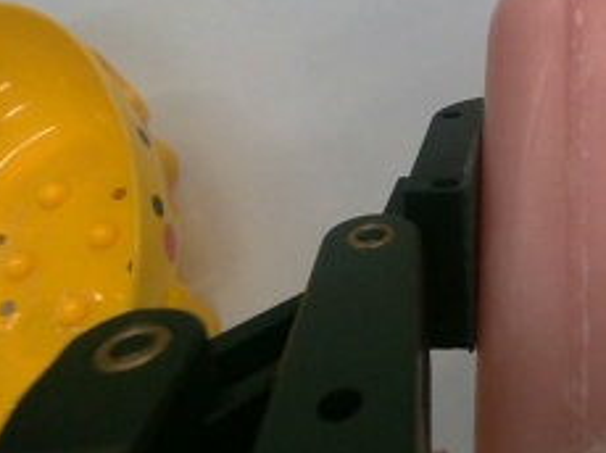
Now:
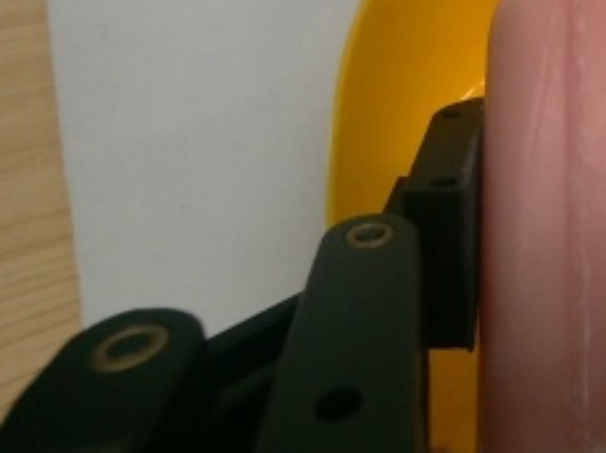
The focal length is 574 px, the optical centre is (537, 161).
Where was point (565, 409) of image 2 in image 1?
moved
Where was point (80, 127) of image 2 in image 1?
out of view
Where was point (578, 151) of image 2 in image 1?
moved
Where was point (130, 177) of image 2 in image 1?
out of view
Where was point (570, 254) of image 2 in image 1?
moved
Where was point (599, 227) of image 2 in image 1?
moved
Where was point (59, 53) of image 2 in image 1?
out of view
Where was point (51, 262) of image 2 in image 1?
out of view
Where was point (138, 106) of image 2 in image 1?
out of view
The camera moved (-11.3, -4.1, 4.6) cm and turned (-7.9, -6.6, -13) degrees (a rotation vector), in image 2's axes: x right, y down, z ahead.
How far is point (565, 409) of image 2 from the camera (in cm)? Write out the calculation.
In image 1: it moved, so can't triangulate
Depth ≈ 6.2 cm
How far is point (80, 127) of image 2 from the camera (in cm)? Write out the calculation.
In image 1: out of view, so can't triangulate
Depth ≈ 15.4 cm
